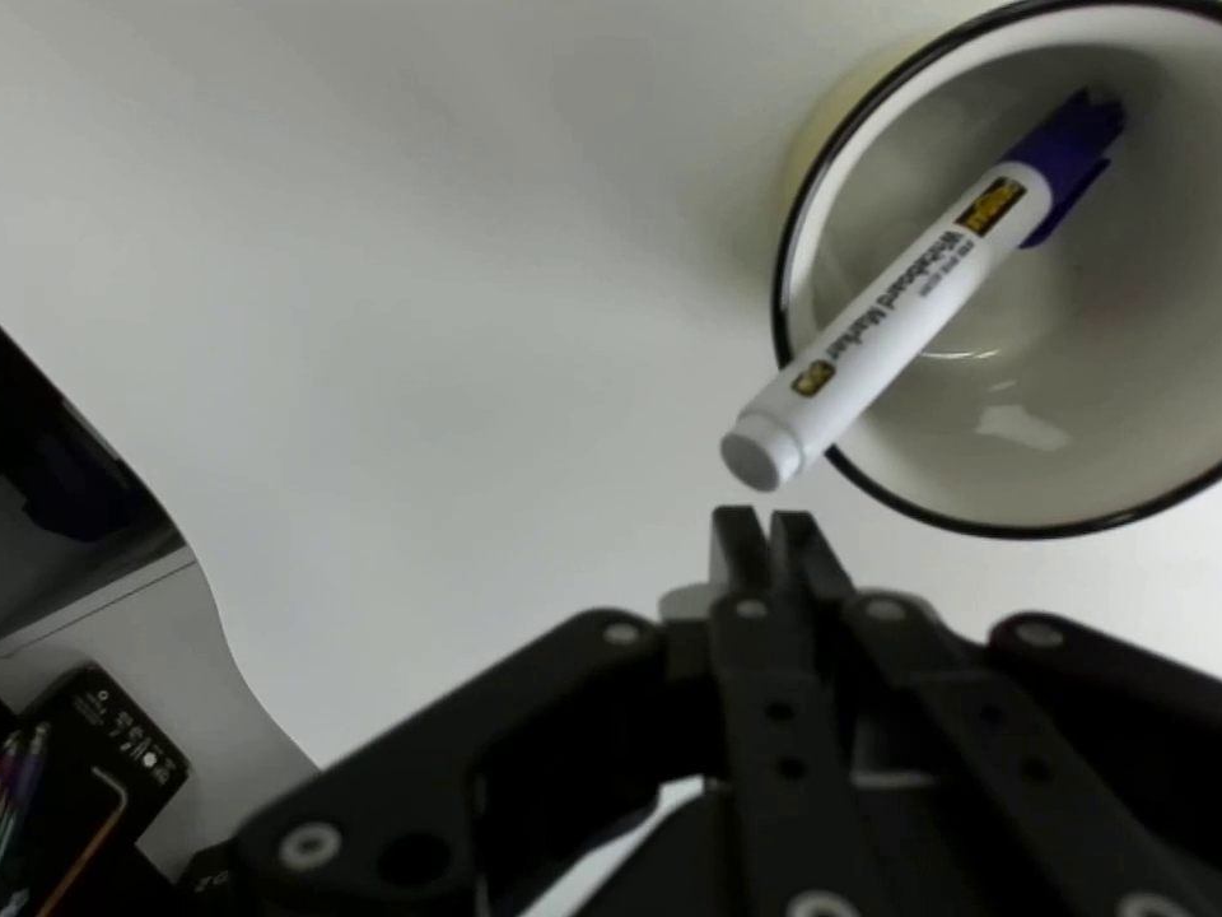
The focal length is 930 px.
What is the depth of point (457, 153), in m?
0.249
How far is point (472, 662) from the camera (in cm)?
32.3
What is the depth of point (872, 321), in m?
0.158
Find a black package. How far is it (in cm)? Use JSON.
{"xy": [61, 763], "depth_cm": 53.8}
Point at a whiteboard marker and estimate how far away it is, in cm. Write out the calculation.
Pixel: (899, 299)
Endpoints: (895, 260), (952, 318)
Apparent size = √((952 − 895)² + (318 − 260)²) = 81 px
Actual size ≈ 1.4 cm
Depth = focal length × actual size / apparent size = 930 × 1.4 / 81 = 16.1 cm
